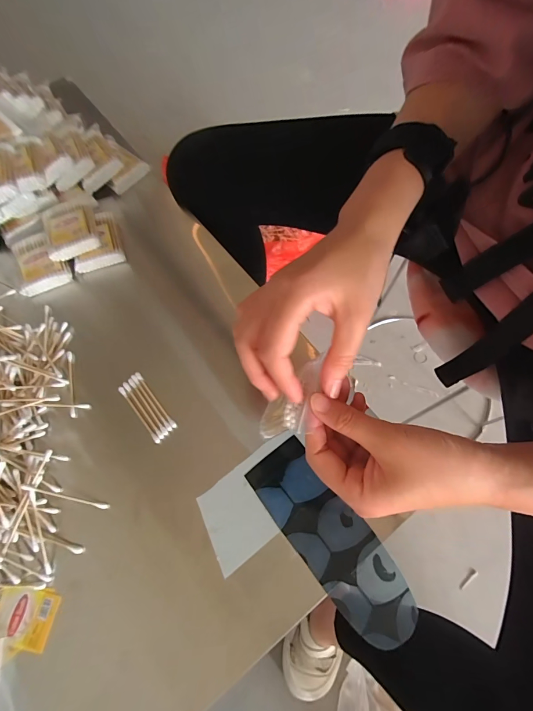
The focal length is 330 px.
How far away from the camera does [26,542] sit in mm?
290

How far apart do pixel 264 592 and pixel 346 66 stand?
155.3 centimetres

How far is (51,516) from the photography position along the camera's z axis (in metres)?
0.302

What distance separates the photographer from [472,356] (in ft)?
1.088

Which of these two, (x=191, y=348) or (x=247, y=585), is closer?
(x=247, y=585)

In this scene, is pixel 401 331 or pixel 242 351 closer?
pixel 242 351

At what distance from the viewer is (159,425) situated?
12.83 inches

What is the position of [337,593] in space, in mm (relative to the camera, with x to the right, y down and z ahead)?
(58, 196, 275)

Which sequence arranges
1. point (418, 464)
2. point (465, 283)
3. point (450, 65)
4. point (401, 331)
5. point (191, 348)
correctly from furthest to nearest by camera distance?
point (401, 331)
point (191, 348)
point (465, 283)
point (450, 65)
point (418, 464)

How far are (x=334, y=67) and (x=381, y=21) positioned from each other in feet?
0.961

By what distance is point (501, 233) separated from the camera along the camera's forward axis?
0.298 m

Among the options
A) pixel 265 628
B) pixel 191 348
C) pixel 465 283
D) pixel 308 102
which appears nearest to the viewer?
pixel 265 628

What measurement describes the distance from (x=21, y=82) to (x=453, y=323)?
2.061ft

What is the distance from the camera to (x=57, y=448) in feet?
1.102

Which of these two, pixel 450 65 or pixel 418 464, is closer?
pixel 418 464

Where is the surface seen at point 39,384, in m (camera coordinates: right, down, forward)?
(-0.229, 0.029, 0.336)

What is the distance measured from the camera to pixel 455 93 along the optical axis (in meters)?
0.250

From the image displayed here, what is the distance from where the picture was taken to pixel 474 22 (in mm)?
216

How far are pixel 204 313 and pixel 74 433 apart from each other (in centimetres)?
24.1

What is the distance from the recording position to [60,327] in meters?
0.372

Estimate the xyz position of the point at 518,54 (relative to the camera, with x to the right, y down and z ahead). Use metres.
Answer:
(0.167, -0.199, 0.222)

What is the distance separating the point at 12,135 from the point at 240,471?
0.461 meters

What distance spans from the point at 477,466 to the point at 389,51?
1.516m
